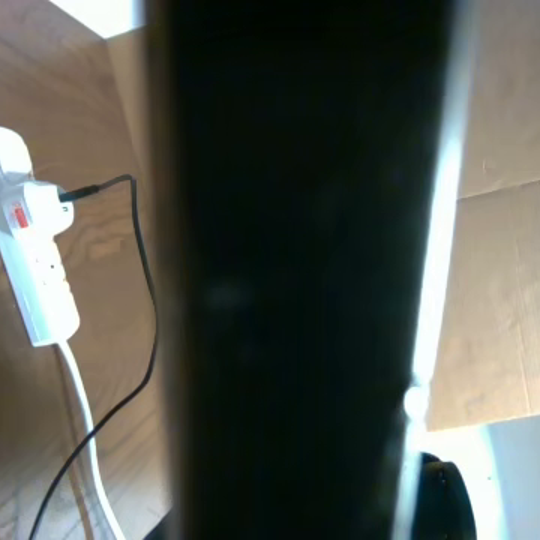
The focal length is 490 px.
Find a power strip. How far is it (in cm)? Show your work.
Position in the image: (27, 215)
Opposite edges: (2, 128), (71, 335)
Size in the image = √((71 − 2)² + (335 − 128)²) = 218 px
Actual size ≈ 20.1 cm
Distance from the camera = focal length × actual size / size in the image = 490 × 20.1 / 218 = 45.2 cm
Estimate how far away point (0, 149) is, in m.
0.428
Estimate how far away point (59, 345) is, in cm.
49.5
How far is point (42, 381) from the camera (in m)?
0.461
